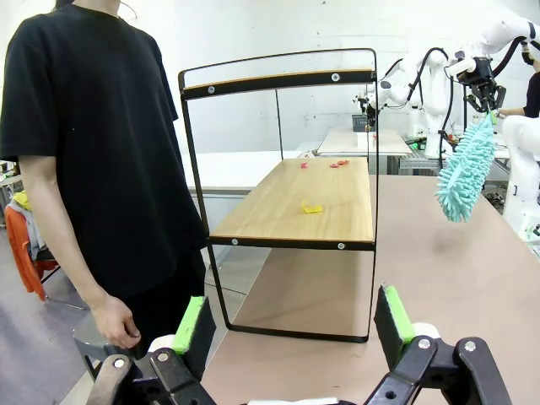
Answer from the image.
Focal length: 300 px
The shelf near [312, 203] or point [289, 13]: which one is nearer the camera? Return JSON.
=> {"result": "shelf near [312, 203]"}
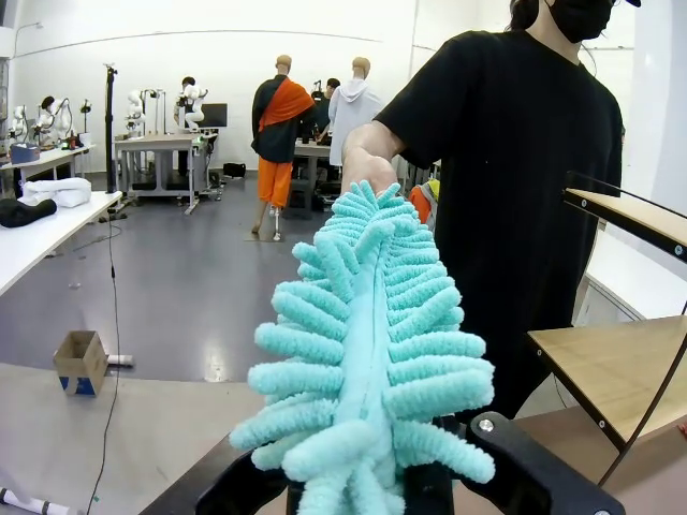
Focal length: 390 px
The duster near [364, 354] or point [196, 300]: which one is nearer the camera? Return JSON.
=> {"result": "duster near [364, 354]"}
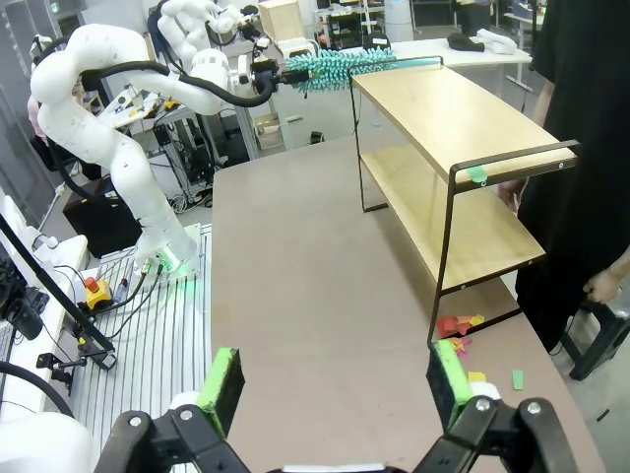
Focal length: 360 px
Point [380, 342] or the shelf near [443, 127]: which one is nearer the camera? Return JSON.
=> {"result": "shelf near [443, 127]"}
